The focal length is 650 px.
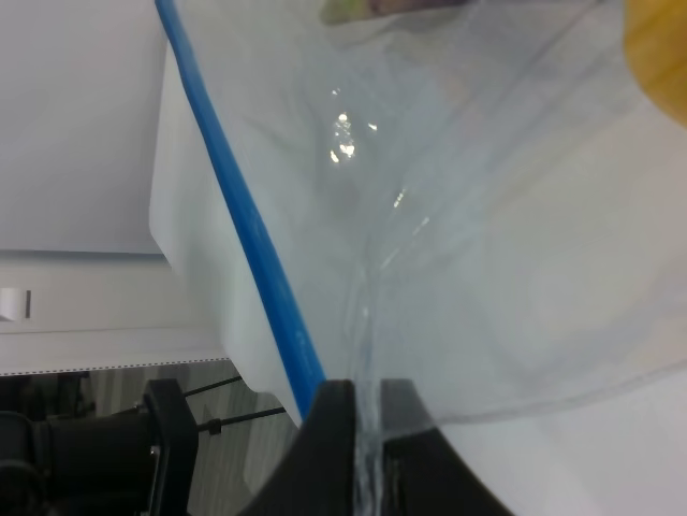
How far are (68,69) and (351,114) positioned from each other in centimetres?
48.1

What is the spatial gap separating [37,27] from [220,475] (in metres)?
1.795

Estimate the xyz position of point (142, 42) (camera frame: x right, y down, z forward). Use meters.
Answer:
(-0.232, -0.247, 0.752)

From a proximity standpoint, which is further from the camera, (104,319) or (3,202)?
(104,319)

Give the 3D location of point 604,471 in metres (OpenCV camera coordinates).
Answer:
(0.039, 0.032, 0.099)

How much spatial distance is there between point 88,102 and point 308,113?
0.440 meters

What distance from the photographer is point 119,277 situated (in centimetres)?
135.1

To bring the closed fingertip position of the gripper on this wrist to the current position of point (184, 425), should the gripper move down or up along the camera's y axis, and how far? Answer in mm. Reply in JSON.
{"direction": "down", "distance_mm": 112}

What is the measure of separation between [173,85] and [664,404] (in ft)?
2.098

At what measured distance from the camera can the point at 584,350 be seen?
0.863 feet

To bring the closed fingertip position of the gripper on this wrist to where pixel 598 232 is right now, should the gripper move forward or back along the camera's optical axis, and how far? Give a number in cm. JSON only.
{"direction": "forward", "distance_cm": 14.0}

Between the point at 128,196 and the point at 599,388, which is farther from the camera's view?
the point at 128,196

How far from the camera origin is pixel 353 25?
401mm

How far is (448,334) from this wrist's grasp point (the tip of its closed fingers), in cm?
20.3

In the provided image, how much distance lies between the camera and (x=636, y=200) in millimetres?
248

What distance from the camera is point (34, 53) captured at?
0.720 meters

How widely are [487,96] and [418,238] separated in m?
0.077

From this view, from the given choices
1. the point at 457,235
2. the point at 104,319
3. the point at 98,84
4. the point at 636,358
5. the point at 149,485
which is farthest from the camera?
the point at 104,319

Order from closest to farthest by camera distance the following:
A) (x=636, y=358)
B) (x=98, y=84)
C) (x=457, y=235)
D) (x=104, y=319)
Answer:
(x=636, y=358), (x=457, y=235), (x=98, y=84), (x=104, y=319)

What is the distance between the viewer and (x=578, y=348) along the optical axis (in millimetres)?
266

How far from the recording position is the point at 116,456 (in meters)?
0.092

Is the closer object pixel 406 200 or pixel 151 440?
pixel 151 440

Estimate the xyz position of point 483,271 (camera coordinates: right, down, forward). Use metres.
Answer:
(0.064, 0.006, 0.304)

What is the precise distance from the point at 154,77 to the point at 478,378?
24.32 inches

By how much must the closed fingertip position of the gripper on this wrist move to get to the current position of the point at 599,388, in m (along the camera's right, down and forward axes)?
(0.096, 0.020, 0.136)

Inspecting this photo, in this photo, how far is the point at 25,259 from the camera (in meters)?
1.283

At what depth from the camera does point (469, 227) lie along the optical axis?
0.313m
